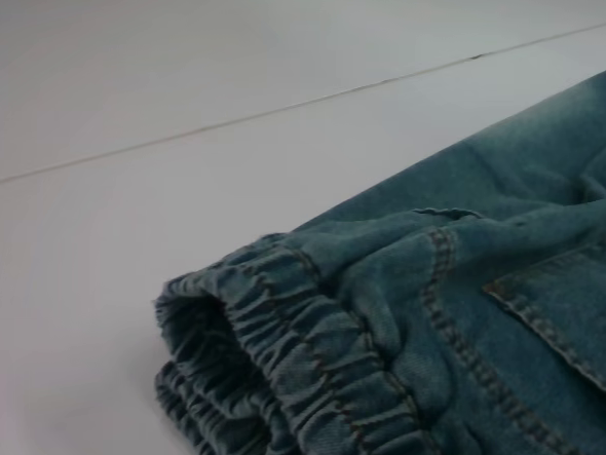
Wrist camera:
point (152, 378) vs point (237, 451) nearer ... point (237, 451)
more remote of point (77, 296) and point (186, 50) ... point (186, 50)
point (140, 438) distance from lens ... 0.246 metres
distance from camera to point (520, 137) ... 0.414 metres
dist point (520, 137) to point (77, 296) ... 0.289 metres
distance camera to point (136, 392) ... 0.264 metres
